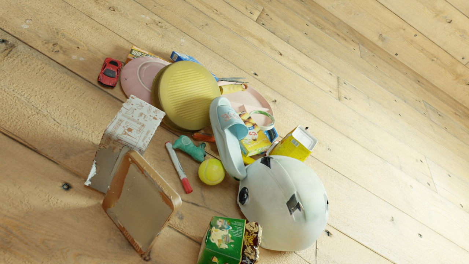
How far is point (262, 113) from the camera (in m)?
1.039
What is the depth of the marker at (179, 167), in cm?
80.8
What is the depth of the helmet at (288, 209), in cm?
83.4
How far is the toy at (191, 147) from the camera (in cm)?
86.5
